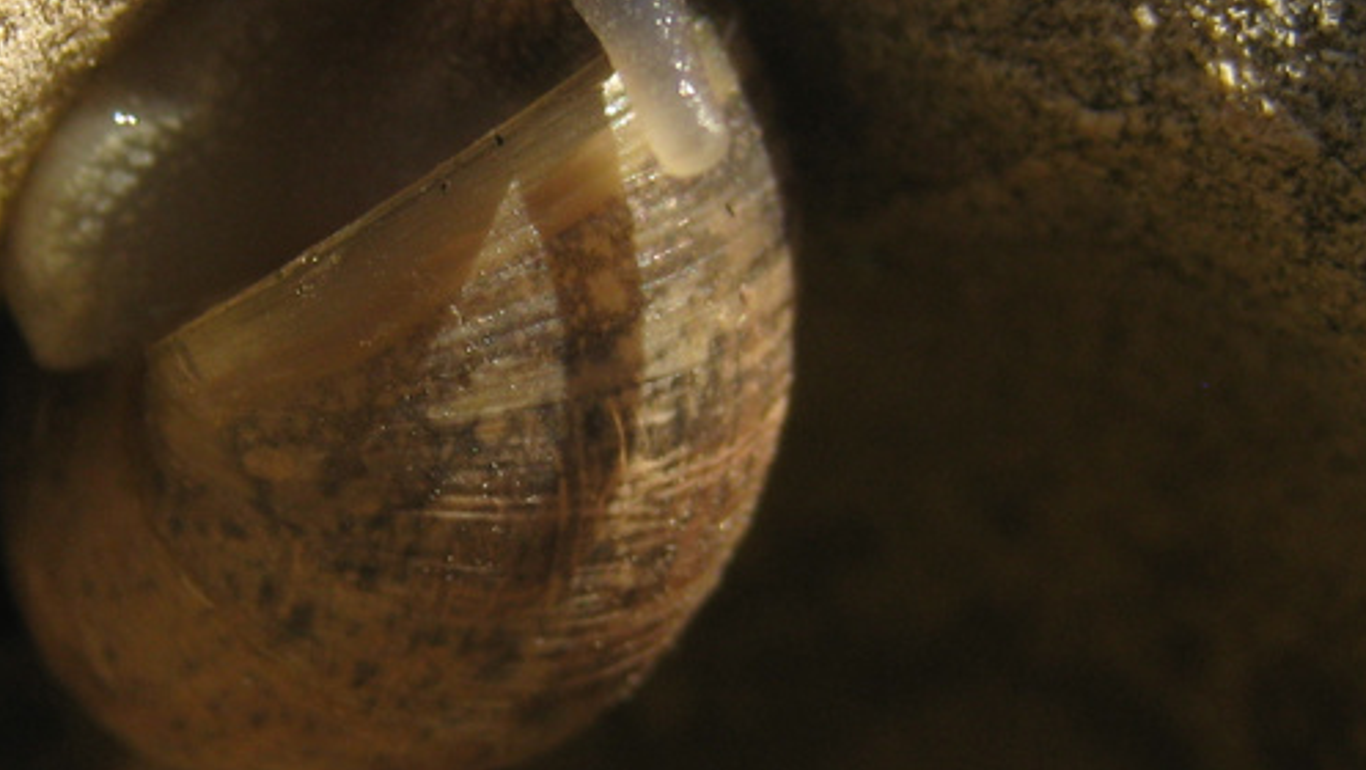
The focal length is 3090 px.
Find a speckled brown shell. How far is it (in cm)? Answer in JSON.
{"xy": [421, 466], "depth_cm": 8.2}
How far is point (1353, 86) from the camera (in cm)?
8.0
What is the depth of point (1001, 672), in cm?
10.6
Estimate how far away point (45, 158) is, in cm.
8.4
